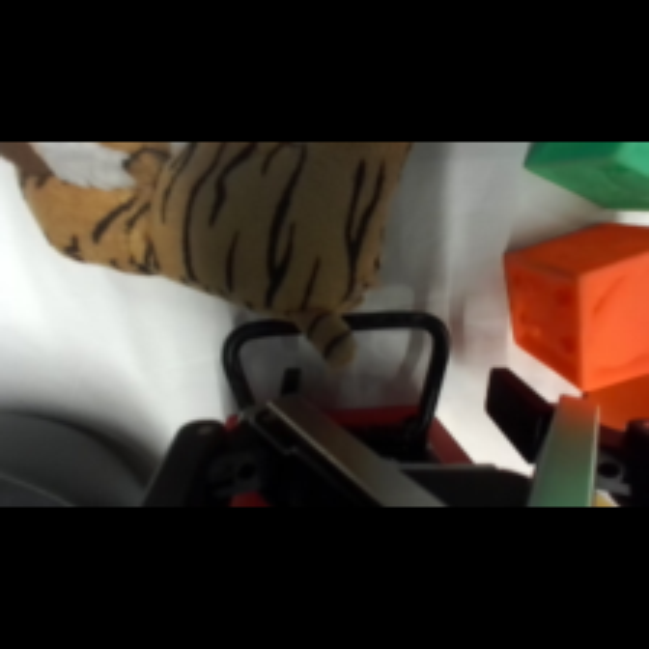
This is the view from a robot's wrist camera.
**Question:** The tiger-striped soft toy seen at (268,218) and the point at (436,325): which one is nearer to the camera?
**Answer:** The tiger-striped soft toy seen at (268,218)

**Question:** The green block seen at (598,166) and the point at (128,407): which one is nearer to the camera?
**Answer:** The green block seen at (598,166)

**Question:** The point at (13,186) and the point at (105,212): which one is nearer to the camera?
**Answer:** The point at (105,212)

**Question:** The point at (244,270) and the point at (615,270): which one is nearer to the camera?
**Answer:** The point at (244,270)

**Question:** Calculate the distance from the green block seen at (598,166) to the tiger-striped soft toy seen at (268,218).
**Answer:** Approximately 131 millimetres

**Question:** At what distance from the camera does the orange block seen at (580,302) appear?
**Answer:** Approximately 146 millimetres

**Question:** What is the Euclidean distance between the point at (13,186) and the orange block seen at (580,302)?
**Answer:** Approximately 254 millimetres

